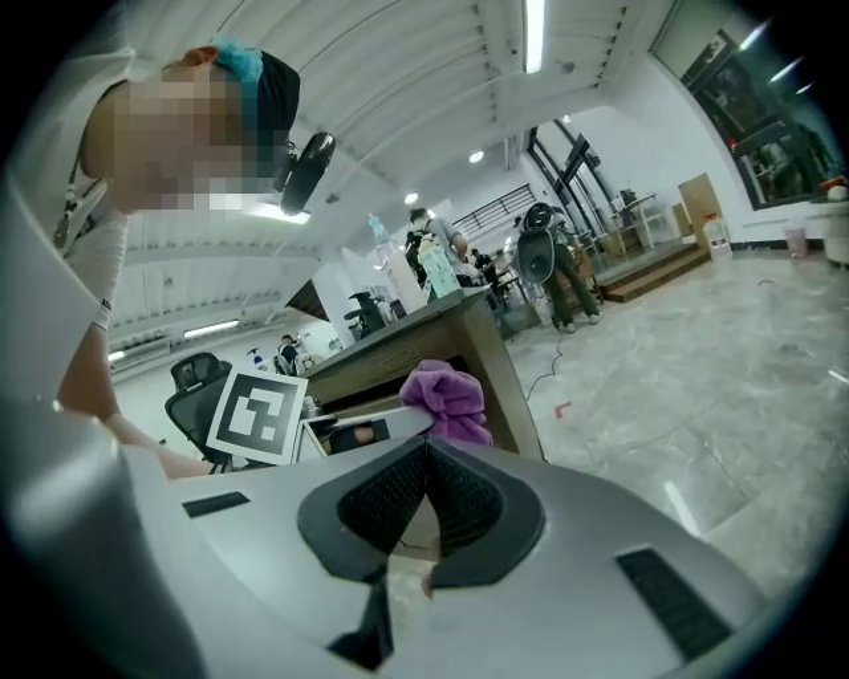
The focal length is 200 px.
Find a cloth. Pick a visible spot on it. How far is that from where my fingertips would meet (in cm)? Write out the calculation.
Where the fingertips would meet: pixel (415, 435), depth ≈ 10.7 cm
Cloth: pixel (447, 391), depth ≈ 18.5 cm
Forward = object depth - fingertip depth = 18.5 - 10.7 = 7.8 cm
Right of the fingertips ≈ 2.6 cm
Down from the fingertips ≈ -0.5 cm
Total distance = √(forward² + right² + down²) = √(7.8² + 2.6² + (-0.5)²) = 8.2 cm
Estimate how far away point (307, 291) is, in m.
3.96
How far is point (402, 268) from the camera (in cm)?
31.9
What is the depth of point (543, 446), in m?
0.78
